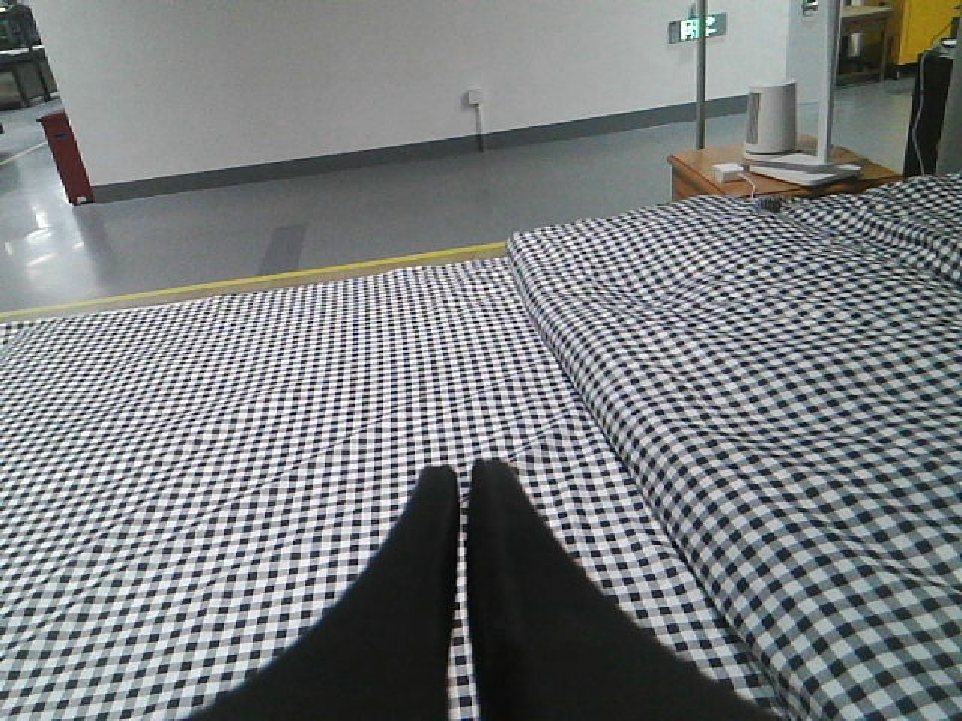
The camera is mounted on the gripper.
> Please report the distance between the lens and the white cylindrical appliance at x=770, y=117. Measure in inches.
~74.4 in
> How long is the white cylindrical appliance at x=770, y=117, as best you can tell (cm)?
~17.3 cm
